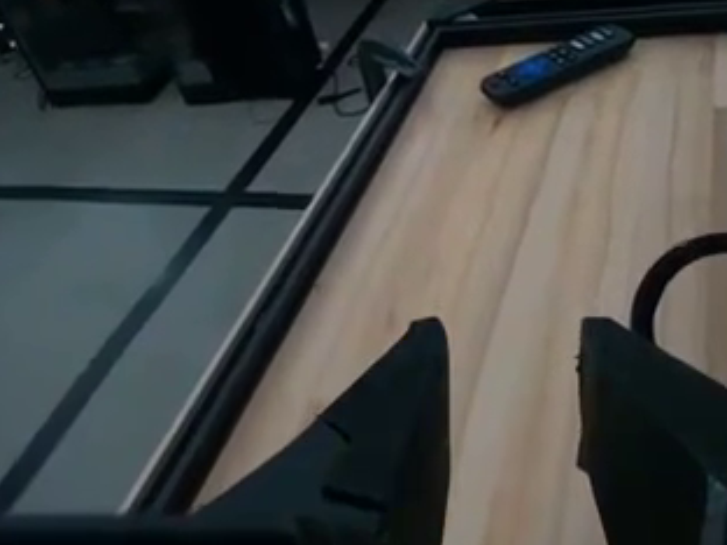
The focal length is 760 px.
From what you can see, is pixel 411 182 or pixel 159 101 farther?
pixel 159 101

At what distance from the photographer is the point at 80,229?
7.460ft

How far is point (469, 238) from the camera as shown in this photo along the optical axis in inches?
19.83

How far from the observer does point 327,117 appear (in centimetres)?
237.9

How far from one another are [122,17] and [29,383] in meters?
1.427

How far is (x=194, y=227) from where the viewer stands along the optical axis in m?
2.126

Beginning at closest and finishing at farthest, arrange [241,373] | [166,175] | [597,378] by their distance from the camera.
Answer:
[597,378]
[241,373]
[166,175]

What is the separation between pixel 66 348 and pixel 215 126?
94.9 centimetres

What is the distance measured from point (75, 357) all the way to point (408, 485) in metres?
1.918

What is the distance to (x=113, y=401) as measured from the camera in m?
1.705

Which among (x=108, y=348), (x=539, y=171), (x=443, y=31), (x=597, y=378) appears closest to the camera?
(x=597, y=378)

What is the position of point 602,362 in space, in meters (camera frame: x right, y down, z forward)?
(0.029, 0.011, 0.089)

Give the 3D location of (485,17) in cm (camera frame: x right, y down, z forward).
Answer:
(11.9, -24.7, 70.8)

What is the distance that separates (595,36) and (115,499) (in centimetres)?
127.8

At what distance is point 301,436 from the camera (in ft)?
0.241

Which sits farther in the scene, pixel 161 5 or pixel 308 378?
pixel 161 5

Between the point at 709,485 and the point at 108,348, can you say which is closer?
the point at 709,485

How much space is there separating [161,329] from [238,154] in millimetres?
727

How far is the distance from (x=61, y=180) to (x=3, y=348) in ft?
2.475

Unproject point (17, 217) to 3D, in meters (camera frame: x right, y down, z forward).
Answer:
(-1.060, -0.173, 2.414)

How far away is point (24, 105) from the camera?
3.064 m

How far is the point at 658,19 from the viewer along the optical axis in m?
0.624

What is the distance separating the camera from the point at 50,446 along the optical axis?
1665 mm
